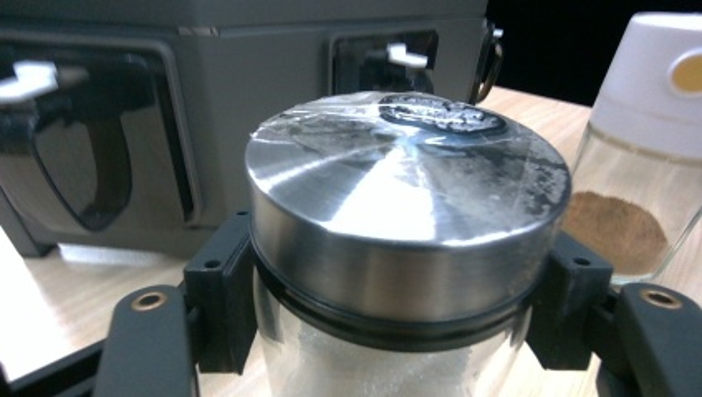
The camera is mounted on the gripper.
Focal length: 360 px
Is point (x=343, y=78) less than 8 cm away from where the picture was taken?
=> No.
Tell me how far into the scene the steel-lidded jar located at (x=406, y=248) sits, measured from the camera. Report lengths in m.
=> I'd say 0.052 m.
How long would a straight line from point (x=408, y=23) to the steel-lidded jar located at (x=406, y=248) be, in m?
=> That's roughly 0.184 m.
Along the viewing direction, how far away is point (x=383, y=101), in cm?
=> Looks like 9.0 cm.
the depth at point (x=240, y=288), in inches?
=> It's about 3.0 in away.
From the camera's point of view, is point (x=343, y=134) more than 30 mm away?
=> Yes.
